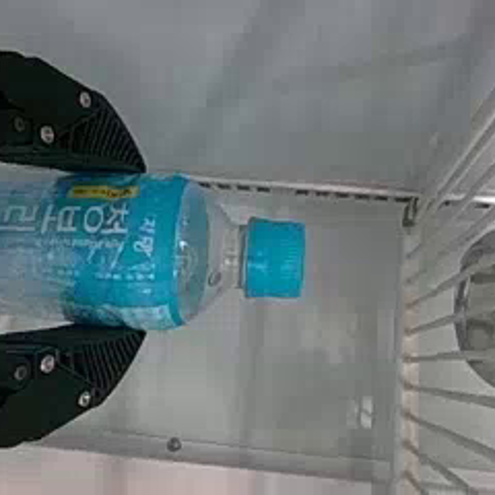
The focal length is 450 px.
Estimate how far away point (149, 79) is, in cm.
21.1
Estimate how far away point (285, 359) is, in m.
0.324
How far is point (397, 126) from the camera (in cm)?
23.2
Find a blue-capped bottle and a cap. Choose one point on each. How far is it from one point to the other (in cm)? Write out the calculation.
Blue-capped bottle: at (114, 250), depth ≈ 15.2 cm
Cap: at (279, 244), depth ≈ 16.5 cm
Offset across the image ≈ 5.6 cm
Depth offset = 16.5 - 15.2 = 1.3 cm
Distance = √(offset across the image² + depth offset²) = √(5.6² + 1.3²) = 5.7 cm
